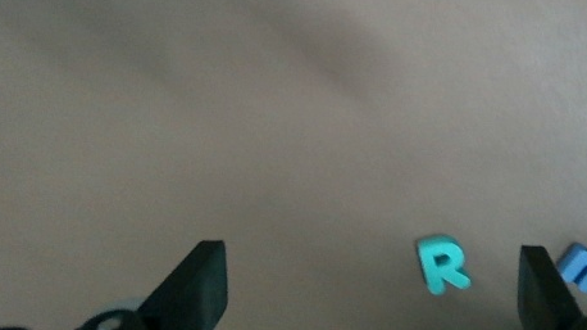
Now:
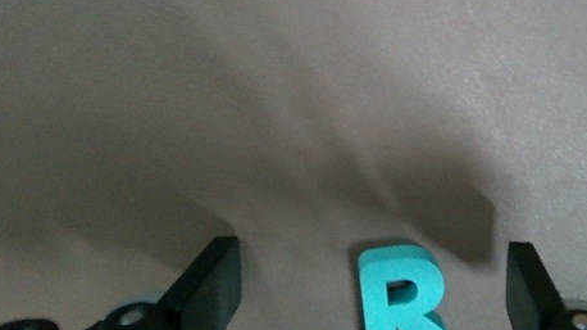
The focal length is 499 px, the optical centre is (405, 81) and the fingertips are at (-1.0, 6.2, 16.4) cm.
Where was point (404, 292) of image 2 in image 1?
[444, 260]
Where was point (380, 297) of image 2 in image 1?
[431, 263]
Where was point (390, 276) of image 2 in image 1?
[435, 253]
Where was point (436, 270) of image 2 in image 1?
[459, 248]
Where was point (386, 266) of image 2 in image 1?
[432, 248]
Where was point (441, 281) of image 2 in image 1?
[462, 254]
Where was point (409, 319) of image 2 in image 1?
[448, 273]
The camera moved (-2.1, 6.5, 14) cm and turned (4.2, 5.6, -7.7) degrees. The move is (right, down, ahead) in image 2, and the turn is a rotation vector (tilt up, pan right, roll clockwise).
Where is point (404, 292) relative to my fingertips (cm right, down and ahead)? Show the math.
In image 1: (444, 260)
Lens distortion: small
Without the rotation = (444, 260) rotated by (-4.2, -5.6, 7.7) degrees = (368, 303)
Shift in x = 368 − 404 = -36 px
Pixels from centre = 368 − 405 = -37 px
Depth = (focal length × move right − pixels from centre × move ahead) / shift = (499 × (-2.1) − (-37) × 14) / (-36) = (-1047.9 − (-518)) / (-36) = -529.9 / (-36) = 14.7 cm
Right of the camera = (x − centre x) × depth / focal length = (404 − 405) × 14.7 / 499 = 0.0 cm
Down from the camera = (y − centre y) × depth / focal length = (292 − 81) × 14.7 / 499 = 6.2 cm
Offset = (right, down, depth) − fingertips = (0.0, 6.2, 14.7) − (-1.0, 6.2, 16.4) = (1.0, 0.0, -1.7) cm
If I closed now, would that point be between the fingertips? yes
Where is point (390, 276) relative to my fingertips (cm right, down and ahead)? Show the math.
In image 1: (435, 253)
Lens distortion: small
Without the rotation = (435, 253) rotated by (-4.2, -5.6, 7.7) degrees = (360, 294)
Shift in x = 360 − 390 = -30 px
Pixels from centre = 360 − 405 = -45 px
Depth = (focal length × move right − pixels from centre × move ahead) / shift = (499 × (-2.1) − (-45) × 14) / (-30) = (-1047.9 − (-630)) / (-30) = -417.9 / (-30) = 13.9 cm
Right of the camera = (x − centre x) × depth / focal length = (390 − 405) × 13.9 / 499 = -0.4 cm
Down from the camera = (y − centre y) × depth / focal length = (276 − 81) × 13.9 / 499 = 5.4 cm
Offset = (right, down, depth) − fingertips = (-0.4, 5.4, 13.9) − (-1.0, 6.2, 16.4) = (0.6, -0.8, -2.5) cm
If I closed now, would that point be between the fingertips? yes
